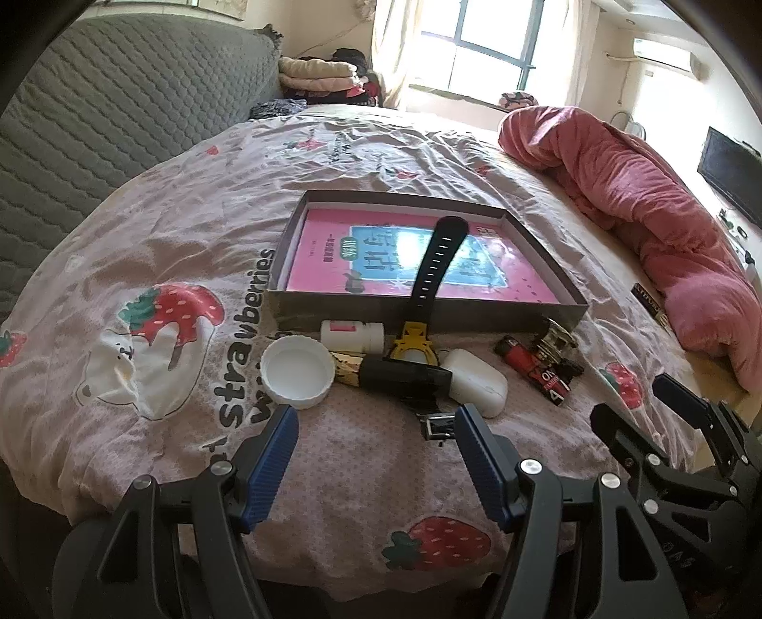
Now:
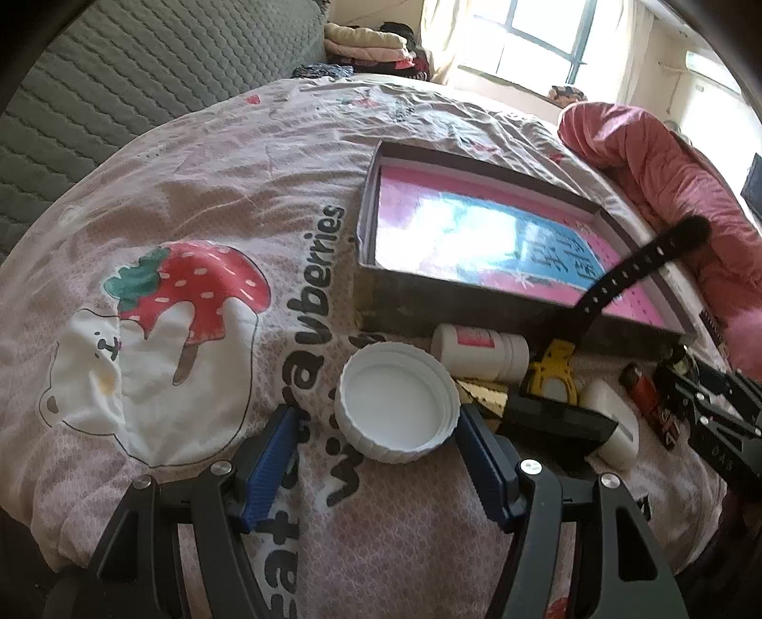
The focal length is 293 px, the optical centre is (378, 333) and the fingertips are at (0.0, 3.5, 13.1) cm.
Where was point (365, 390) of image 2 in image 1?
[280, 365]
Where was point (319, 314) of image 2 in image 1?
[253, 322]
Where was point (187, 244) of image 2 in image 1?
[171, 285]
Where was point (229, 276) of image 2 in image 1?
[199, 304]
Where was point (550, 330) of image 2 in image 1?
[405, 317]
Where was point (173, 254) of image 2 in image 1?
[162, 292]
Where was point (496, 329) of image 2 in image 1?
[362, 320]
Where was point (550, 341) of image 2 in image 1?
[404, 324]
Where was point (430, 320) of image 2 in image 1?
[318, 319]
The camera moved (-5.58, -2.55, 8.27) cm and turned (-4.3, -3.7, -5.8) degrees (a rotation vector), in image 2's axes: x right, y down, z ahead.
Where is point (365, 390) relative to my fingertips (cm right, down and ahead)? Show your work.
Same point in image 1: (280, 365)
Lens distortion: too large to triangulate
Depth ~ 11.1 cm
Right of the camera = (x - centre x) * depth / focal length = (365 - 378) * 11.1 / 293 = -0.5 cm
Down from the camera = (y - centre y) * depth / focal length = (390 - 333) * 11.1 / 293 = 2.2 cm
Offset = (right, down, depth) - fingertips = (-0.5, 2.2, 11.1) - (0.0, 3.5, 13.1) = (-0.5, -1.3, -2.0) cm
Would closing now pinch that exact spot? maybe
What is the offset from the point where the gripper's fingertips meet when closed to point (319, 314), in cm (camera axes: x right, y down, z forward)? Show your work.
Same point in image 1: (253, 322)
Lens distortion: too large to triangulate
Depth ~ 14.6 cm
Right of the camera = (x - centre x) * depth / focal length = (319 - 378) * 14.6 / 293 = -2.9 cm
Down from the camera = (y - centre y) * depth / focal length = (314 - 333) * 14.6 / 293 = -0.9 cm
Offset = (right, down, depth) - fingertips = (-2.9, -0.9, 14.6) - (0.0, 3.5, 13.1) = (-2.9, -4.4, 1.5) cm
Would closing now pinch that exact spot? no
